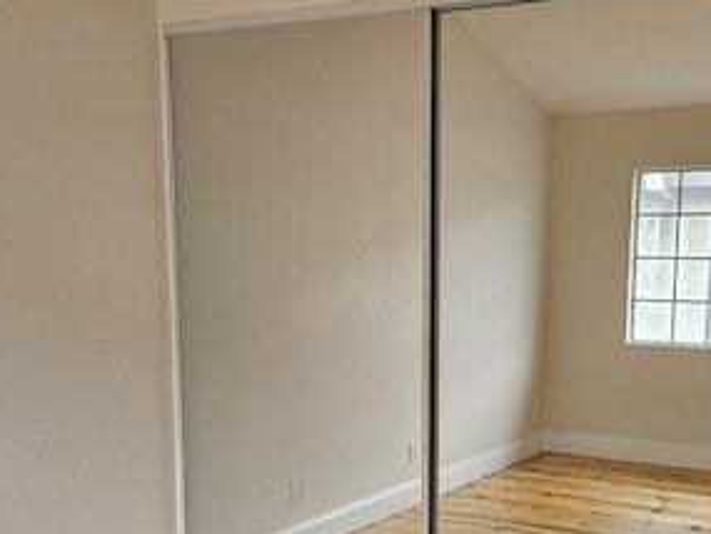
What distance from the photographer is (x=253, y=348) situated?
4.14 metres

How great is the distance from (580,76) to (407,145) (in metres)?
0.71

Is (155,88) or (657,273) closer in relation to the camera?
(657,273)

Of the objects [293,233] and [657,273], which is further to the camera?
[293,233]

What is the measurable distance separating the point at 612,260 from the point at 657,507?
0.96 m

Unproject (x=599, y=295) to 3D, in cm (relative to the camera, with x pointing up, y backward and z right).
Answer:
(-11, -350, 94)

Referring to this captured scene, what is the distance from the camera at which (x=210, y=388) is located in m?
4.13

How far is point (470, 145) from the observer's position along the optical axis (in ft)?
12.2

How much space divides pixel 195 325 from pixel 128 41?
1174 millimetres

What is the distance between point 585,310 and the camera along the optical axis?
355cm

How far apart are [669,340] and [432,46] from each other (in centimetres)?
137

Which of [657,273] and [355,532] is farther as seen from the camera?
[355,532]

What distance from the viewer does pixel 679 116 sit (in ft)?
10.4

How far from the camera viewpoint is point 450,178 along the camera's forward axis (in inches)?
144

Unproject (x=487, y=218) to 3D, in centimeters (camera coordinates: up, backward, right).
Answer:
(19, -373, 53)

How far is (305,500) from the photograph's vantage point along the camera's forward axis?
4144 mm

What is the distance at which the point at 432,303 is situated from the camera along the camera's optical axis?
3.60 meters

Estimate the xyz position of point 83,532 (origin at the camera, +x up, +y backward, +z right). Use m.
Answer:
(-1.05, -3.70, -1.07)

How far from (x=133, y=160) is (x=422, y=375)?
1.46 meters

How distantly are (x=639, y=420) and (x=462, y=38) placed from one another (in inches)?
61.4

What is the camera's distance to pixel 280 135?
4.12 metres
